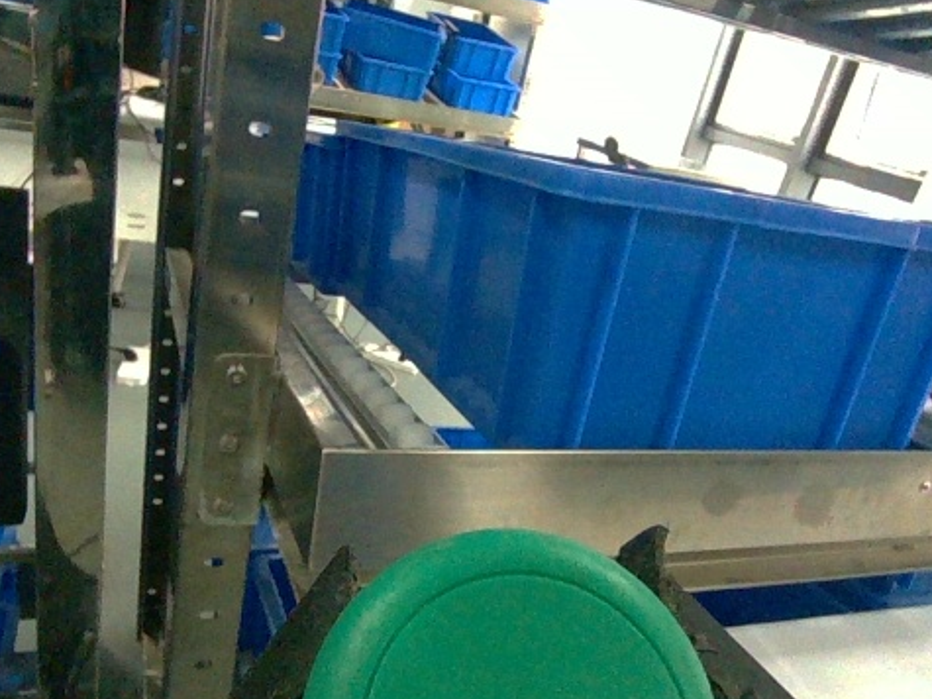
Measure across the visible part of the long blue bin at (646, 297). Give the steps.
Actual size ≈ 15.1 cm
Endpoints: (621, 447), (667, 178)
Size in pixels = sqrt((667 - 621)^2 + (447 - 178)^2) = 273 px
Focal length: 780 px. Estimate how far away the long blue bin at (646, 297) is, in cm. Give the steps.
Distance from the camera = focal length * actual size / size in pixels = 780 * 15.1 / 273 = 43.1 cm
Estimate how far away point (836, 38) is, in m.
1.225
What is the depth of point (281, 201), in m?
0.423
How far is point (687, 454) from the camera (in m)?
0.445
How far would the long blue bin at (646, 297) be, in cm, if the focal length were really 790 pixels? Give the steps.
Distance from the camera = focal length * actual size / size in pixels = 790 * 15.1 / 273 = 43.7 cm
